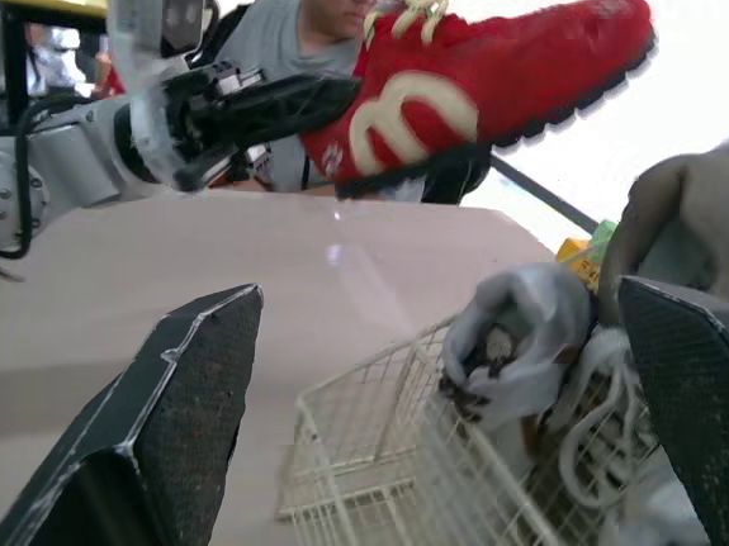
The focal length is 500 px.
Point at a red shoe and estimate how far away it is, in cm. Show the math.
Pixel: (453, 89)
Edge pixels: (352, 106), (647, 5)
Apparent size = sqrt((647 - 352)**2 + (106 - 5)**2) = 312 px
True size ~ 13.9 cm
Distance = focal length * true size / apparent size = 500 * 13.9 / 312 = 22.3 cm
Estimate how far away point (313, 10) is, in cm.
84.6
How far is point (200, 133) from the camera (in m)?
0.278
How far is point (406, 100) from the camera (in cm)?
23.4
